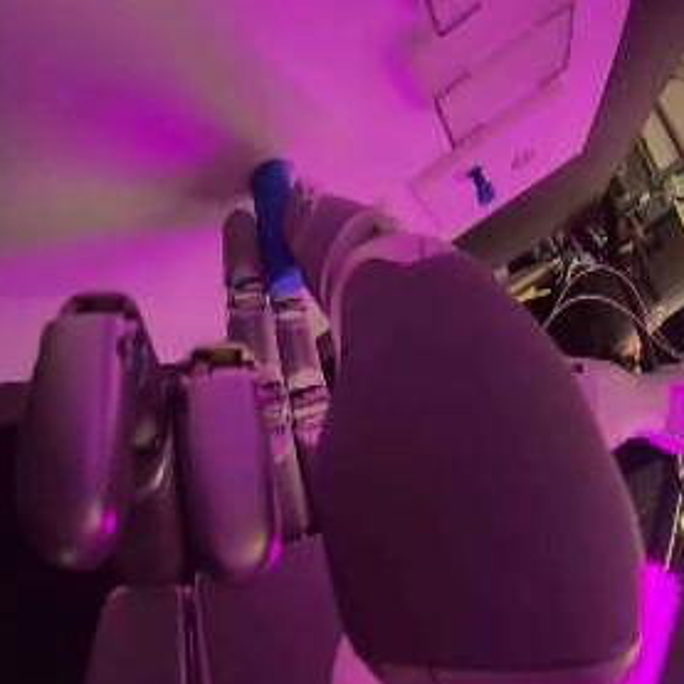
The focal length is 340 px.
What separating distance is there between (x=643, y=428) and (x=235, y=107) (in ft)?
1.828

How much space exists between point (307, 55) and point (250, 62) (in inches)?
0.77

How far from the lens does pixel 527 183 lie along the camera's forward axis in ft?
0.932

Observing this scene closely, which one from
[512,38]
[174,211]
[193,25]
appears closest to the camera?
[193,25]

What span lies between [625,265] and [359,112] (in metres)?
0.696

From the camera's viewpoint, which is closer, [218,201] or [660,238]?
[218,201]

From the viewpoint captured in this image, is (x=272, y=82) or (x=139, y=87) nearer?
(x=139, y=87)

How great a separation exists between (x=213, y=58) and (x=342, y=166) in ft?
0.274

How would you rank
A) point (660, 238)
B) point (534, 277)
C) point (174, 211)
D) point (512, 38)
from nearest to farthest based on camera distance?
point (512, 38), point (174, 211), point (660, 238), point (534, 277)

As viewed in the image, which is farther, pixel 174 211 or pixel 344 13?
pixel 174 211

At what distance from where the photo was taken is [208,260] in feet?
0.560

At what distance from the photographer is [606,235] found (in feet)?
1.777

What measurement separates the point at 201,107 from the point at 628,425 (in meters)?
0.531

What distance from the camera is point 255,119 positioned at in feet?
0.360

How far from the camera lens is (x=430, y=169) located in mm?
189

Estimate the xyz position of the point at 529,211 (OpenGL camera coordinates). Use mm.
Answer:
(244, 137, -379)

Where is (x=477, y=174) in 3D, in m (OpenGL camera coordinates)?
(0.089, 0.090, -0.198)

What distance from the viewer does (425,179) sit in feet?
0.633

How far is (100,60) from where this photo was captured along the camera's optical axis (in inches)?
2.51

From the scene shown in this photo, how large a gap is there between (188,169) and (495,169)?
0.667 ft

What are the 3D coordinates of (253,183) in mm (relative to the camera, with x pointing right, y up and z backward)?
(-39, 54, -135)

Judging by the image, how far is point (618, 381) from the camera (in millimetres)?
359

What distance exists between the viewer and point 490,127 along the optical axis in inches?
6.42
